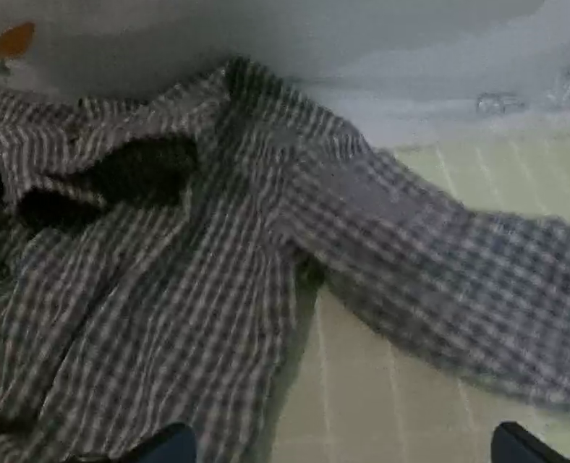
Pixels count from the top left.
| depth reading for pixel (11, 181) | 37.2 centimeters |
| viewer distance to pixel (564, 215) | 38.3 centimeters |
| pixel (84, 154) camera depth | 36.7 centimeters |
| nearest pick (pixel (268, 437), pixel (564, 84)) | pixel (268, 437) |
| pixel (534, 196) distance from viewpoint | 39.8 centimeters |
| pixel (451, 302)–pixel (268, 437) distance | 12.0 centimeters |
